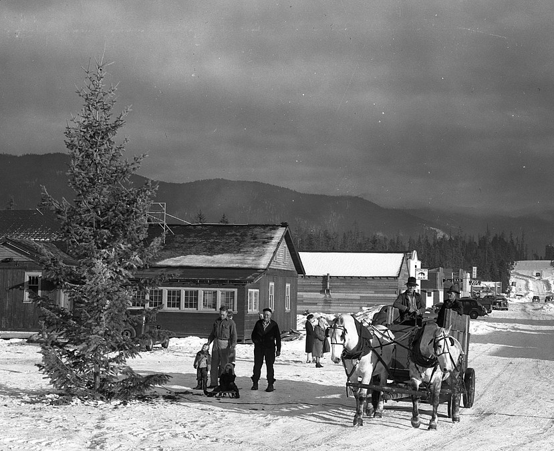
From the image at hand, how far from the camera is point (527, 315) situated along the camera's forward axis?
224 ft

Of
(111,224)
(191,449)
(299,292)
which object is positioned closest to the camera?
(191,449)

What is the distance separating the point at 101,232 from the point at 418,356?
20.7ft

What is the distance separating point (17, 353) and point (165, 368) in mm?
8287

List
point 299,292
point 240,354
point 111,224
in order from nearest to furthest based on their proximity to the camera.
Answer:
point 111,224
point 240,354
point 299,292

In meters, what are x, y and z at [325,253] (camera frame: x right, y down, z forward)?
(4.38, 2.58, 65.75)

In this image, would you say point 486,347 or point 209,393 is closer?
point 209,393

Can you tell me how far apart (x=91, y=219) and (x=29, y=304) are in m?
23.7

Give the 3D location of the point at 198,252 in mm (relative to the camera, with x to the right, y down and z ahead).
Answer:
(-3997, 1371, 36501)

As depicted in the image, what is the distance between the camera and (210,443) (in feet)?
35.1

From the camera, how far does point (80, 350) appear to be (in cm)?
1378

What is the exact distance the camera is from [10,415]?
497 inches

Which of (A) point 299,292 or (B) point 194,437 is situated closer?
(B) point 194,437

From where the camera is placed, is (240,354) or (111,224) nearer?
(111,224)

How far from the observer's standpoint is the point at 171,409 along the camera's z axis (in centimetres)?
1351

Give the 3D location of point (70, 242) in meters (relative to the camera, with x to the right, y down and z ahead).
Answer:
(-4.02, 0.34, 13.82)

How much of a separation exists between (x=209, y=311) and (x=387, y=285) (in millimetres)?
27271

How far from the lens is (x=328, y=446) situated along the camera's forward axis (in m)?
10.6

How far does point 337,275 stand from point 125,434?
160 feet

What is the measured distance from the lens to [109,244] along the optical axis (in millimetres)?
13892

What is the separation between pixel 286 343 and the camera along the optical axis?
110 ft

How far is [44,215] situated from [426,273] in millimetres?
41856

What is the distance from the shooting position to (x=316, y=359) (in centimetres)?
2100
